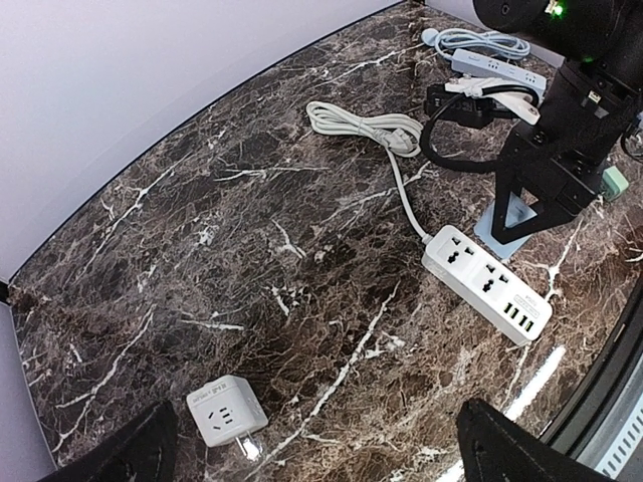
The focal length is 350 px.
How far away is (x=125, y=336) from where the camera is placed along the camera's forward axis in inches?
15.83

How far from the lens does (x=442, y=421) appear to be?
0.302m

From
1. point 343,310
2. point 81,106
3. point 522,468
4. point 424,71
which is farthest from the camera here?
point 424,71

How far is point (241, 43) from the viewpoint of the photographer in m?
0.559

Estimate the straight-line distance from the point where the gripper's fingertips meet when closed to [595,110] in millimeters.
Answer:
209

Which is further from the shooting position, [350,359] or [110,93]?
[110,93]

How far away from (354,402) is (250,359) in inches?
4.83

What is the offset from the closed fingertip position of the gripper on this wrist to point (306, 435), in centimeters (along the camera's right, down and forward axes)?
(-0.9, 14.6, 22.6)

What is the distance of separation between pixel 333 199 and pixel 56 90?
466 mm

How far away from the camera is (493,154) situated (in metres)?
0.437

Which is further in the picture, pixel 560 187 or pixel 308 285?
pixel 308 285

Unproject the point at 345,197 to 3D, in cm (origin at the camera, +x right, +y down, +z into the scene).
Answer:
(4.1, -5.8, 44.2)

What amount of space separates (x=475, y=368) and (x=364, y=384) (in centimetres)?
12.1

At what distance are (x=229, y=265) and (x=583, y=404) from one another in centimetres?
45.9

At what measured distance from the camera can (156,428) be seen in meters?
0.079

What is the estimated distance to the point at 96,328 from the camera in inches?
16.26

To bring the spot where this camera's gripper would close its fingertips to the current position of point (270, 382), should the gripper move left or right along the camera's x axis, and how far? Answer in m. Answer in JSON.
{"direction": "left", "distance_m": 0.049}

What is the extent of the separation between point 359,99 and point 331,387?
429 mm

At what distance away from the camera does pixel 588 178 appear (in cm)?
15.6

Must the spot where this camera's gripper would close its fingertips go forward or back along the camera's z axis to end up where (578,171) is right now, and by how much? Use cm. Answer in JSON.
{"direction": "forward", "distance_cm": 6.6}

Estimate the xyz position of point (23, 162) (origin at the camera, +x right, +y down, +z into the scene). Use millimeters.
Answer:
(-485, -134, 423)

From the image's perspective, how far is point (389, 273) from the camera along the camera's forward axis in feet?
1.267

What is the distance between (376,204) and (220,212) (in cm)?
21.1

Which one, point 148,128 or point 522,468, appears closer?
point 522,468

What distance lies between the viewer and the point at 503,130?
1.490ft

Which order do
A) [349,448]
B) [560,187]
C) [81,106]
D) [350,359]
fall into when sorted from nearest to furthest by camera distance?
1. [560,187]
2. [349,448]
3. [350,359]
4. [81,106]

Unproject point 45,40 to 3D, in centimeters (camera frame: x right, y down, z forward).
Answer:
(-39.1, -29.4, 33.5)
